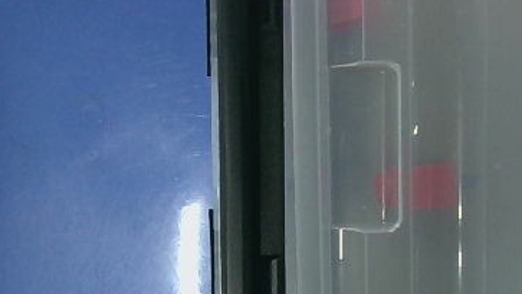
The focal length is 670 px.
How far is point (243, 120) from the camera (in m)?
0.331
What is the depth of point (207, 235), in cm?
50.7
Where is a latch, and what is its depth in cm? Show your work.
Location: (248, 141)
Edges: (218, 139), (284, 139)
Size in the image = 284 - 218 = 66 px
Real size ≈ 3.3 cm
Depth = focal length × real size / size in the image = 670 × 3.3 / 66 = 33.5 cm
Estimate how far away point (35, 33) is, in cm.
49.7
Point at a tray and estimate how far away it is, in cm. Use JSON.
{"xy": [52, 141], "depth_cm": 50.3}
